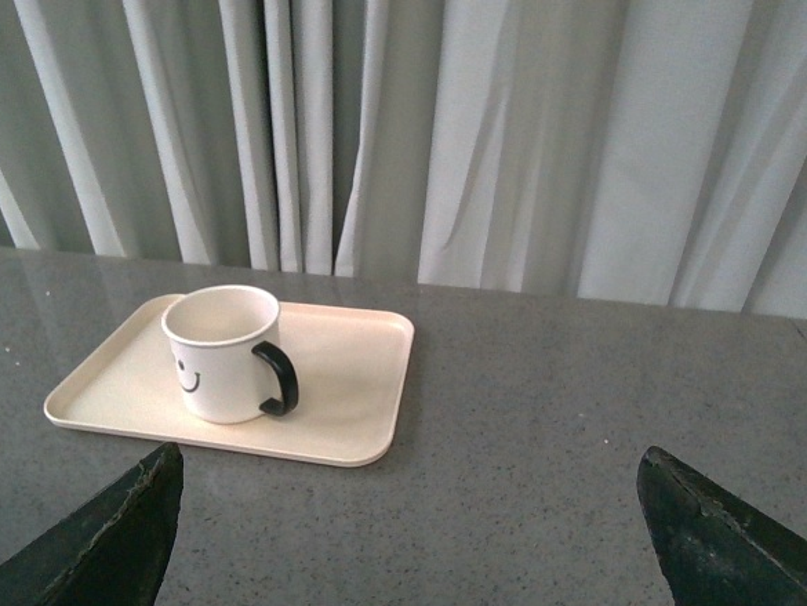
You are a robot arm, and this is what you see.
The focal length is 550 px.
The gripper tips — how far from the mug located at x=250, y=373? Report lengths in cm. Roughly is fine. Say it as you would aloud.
Thirty-five centimetres

